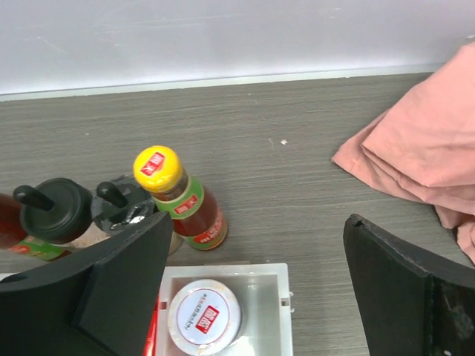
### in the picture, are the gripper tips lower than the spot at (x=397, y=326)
no

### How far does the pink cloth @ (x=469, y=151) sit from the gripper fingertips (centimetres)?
roughly 33.2 cm

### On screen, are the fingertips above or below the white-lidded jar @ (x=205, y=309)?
above

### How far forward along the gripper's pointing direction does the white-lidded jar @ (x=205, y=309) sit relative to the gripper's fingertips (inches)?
roughly 0.4 in

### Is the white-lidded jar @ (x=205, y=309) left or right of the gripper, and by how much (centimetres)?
4.4 cm to the left

